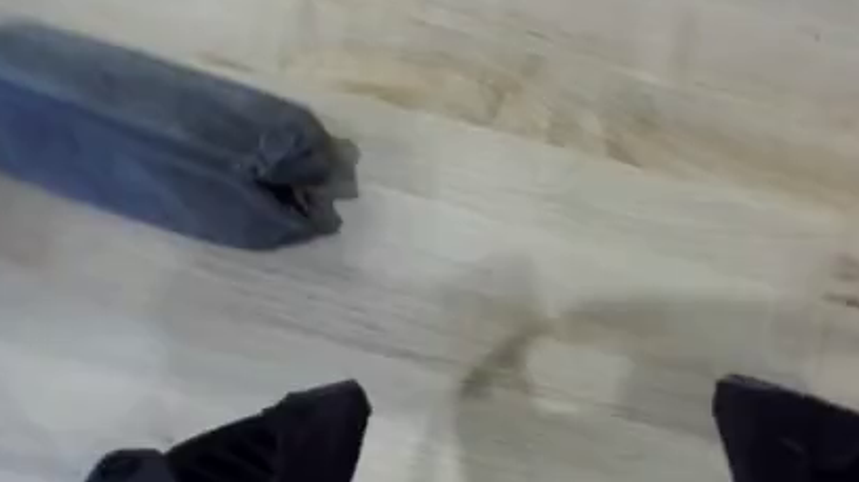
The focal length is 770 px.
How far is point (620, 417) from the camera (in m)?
0.42
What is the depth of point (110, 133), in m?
0.34
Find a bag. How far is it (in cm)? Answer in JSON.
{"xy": [108, 125], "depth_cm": 33.7}
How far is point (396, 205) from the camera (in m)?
0.42
